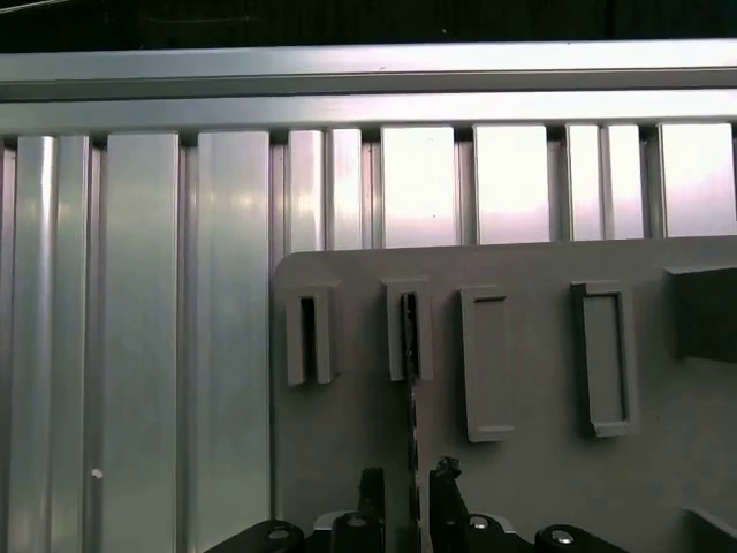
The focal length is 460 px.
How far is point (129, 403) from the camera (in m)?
0.189
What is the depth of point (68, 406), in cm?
18.9
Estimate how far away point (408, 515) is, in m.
0.181
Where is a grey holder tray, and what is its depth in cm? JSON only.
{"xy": [577, 383], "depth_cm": 18.2}
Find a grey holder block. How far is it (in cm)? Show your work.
Pixel: (602, 304)
Edges: (601, 282), (612, 435)
Size in pixels = √((612 - 601)² + (435 - 282)²) = 153 px
True size ≈ 5.8 cm
Depth = focal length × true size / size in pixels = 460 × 5.8 / 153 = 17.4 cm
